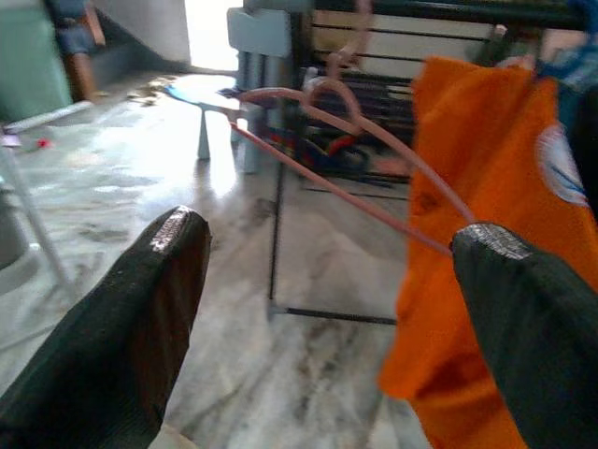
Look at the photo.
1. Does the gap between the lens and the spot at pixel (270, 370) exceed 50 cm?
yes
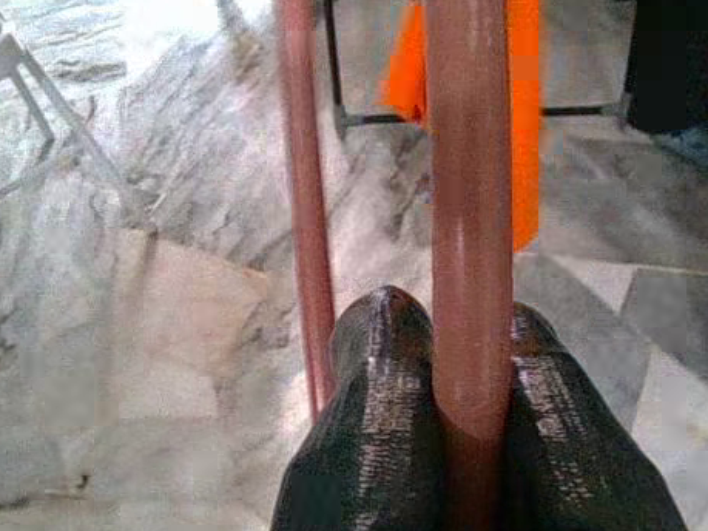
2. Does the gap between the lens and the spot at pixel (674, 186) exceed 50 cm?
yes
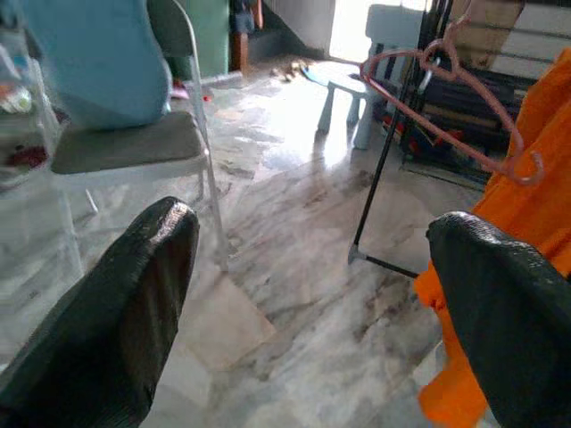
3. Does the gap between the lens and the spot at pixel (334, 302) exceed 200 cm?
no
